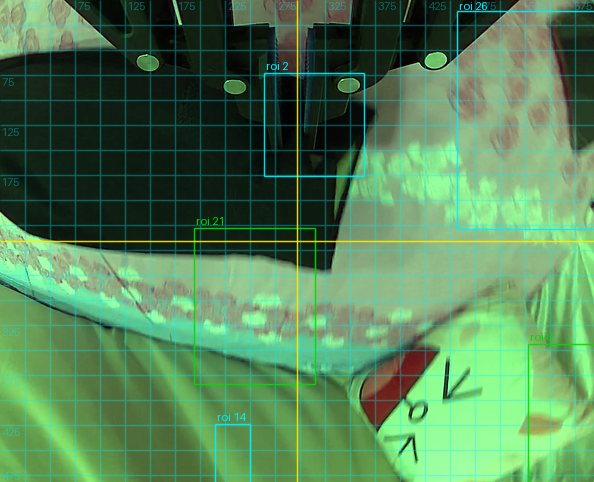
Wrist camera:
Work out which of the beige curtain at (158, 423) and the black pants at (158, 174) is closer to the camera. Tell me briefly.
The black pants, it seems.
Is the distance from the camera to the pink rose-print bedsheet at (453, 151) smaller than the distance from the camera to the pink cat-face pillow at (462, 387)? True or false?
True
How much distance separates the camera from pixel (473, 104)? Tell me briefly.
Estimated at 0.175 metres.
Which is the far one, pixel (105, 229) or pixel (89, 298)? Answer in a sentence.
Pixel (89, 298) is the farther one.
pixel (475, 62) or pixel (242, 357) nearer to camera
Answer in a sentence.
It's pixel (475, 62).
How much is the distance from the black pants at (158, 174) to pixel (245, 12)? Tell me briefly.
Straight line: 0.148 metres.
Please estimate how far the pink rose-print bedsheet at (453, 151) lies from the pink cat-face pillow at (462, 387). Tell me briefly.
Best guess: 0.338 metres.
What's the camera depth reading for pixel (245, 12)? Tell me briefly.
0.138 metres or so.
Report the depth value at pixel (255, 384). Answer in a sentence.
Pixel (255, 384) sits about 0.468 metres away.
